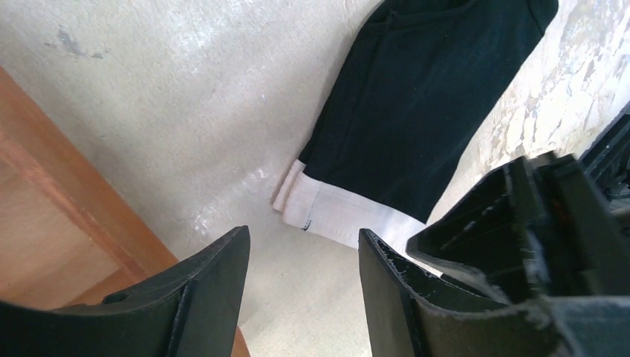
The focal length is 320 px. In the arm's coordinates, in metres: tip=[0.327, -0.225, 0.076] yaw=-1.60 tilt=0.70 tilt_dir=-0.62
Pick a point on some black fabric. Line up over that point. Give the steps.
Black fabric: at (440, 51)
Going straight down, the gripper lands at: (263, 192)
Gap right in the image ≈ 0.134 m
Gap up in the image ≈ 0.092 m
Image right, in the arm's axes = (cos(yaw), sin(yaw)) = (cos(-1.60), sin(-1.60)) = (-0.029, -1.000)
Image up, in the arm's axes = (-sin(yaw), cos(yaw)) = (1.000, -0.029)
Move = gap right · image right + gap up · image up = 0.134 · (-0.029, -1.000) + 0.092 · (1.000, -0.029) = (0.088, -0.137) m
Goal = tip + move = (0.327, -0.225) + (0.088, -0.137) = (0.415, -0.362) m
Length of the move = √(0.088² + (-0.137)²) = 0.163 m
Lined up before moving (within 0.02 m)? 0.163 ≥ 0.02, so no
